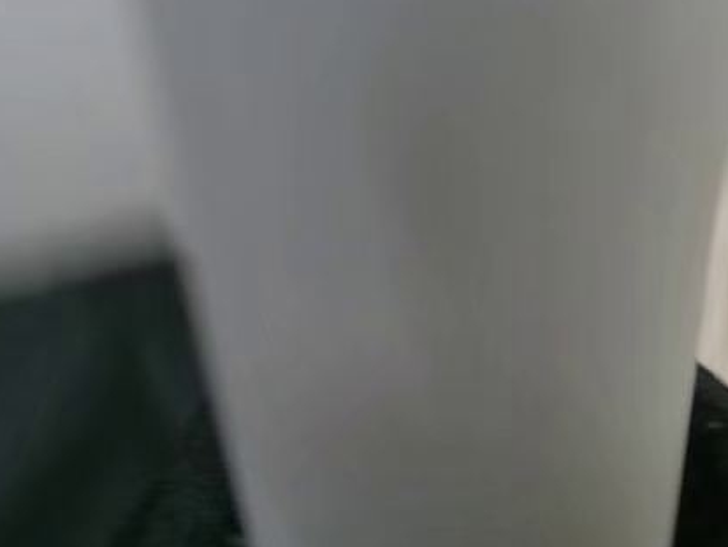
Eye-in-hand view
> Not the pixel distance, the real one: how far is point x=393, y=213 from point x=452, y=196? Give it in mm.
5
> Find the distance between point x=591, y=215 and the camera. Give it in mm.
55
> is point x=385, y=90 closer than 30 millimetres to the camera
no
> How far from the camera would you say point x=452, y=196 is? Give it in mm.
52
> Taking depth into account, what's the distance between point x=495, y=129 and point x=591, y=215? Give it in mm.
11
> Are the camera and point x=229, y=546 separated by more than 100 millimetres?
no
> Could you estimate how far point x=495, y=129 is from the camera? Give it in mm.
51
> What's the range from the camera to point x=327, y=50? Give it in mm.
51
